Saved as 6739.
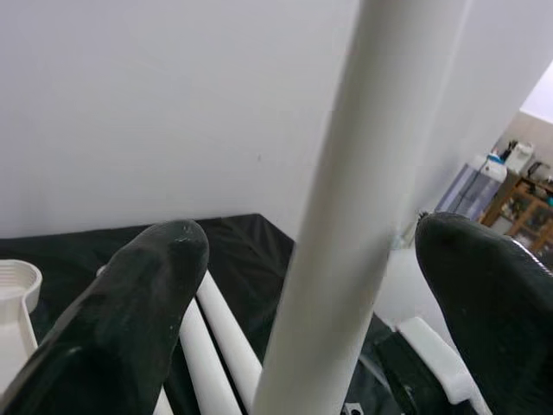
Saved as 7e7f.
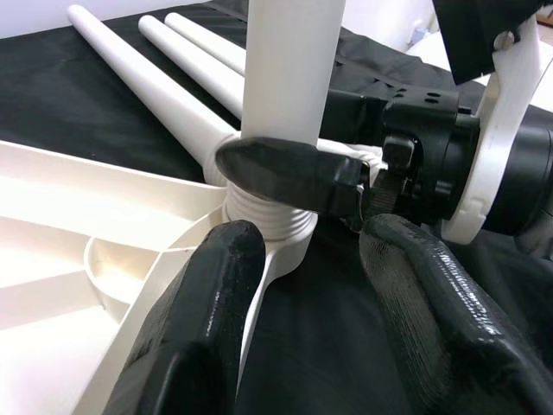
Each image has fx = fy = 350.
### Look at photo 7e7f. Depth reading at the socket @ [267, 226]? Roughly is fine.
17 cm

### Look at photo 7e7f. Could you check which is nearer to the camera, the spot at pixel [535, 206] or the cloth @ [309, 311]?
The spot at pixel [535, 206]

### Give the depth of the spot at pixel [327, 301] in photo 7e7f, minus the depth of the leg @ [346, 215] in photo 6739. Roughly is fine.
11 cm

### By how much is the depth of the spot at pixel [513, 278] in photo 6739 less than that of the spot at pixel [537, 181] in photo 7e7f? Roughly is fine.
6 cm

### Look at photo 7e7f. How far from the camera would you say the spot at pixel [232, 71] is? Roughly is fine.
35 cm

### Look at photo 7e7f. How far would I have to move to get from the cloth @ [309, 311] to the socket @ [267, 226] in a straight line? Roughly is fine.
6 cm

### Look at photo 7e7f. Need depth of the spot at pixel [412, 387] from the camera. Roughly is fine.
7 cm

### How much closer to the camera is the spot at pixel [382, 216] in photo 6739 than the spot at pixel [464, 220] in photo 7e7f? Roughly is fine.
4 cm

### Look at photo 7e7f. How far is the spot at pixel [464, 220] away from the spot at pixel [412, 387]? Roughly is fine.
8 cm

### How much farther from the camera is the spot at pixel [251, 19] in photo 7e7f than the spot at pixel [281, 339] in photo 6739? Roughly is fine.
3 cm

